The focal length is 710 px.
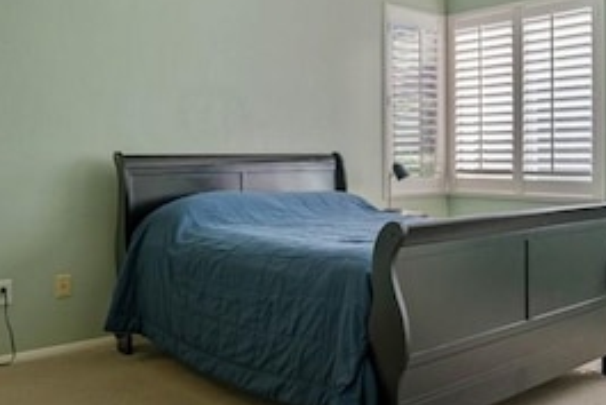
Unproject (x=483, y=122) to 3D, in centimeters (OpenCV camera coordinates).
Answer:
(137, -61, 515)

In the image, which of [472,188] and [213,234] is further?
[472,188]

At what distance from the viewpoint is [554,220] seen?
9.12 ft

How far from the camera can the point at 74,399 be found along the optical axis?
10.6ft

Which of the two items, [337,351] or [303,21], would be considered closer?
[337,351]

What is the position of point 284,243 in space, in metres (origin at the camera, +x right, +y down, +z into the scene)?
(-0.06, 0.16, 2.89)

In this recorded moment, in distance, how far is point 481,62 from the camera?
5142mm

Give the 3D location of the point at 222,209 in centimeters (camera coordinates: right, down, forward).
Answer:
(-39, 2, 376)

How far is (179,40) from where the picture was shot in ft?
13.7

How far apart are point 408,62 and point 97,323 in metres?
2.79

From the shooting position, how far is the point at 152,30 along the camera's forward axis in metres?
4.09

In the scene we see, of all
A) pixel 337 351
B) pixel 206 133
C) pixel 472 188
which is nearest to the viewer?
pixel 337 351

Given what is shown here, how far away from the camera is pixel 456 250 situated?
241 cm

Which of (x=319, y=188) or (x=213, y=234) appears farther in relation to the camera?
(x=319, y=188)

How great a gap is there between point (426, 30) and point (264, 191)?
1.99 meters

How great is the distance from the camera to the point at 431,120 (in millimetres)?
5376

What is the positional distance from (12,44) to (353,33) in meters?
2.19

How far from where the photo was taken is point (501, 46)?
4990 mm

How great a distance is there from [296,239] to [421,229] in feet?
2.95

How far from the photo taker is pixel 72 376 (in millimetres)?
3547

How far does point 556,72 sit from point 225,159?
230cm

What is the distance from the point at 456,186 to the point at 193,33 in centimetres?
236

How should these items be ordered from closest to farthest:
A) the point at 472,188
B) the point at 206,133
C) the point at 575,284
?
1. the point at 575,284
2. the point at 206,133
3. the point at 472,188
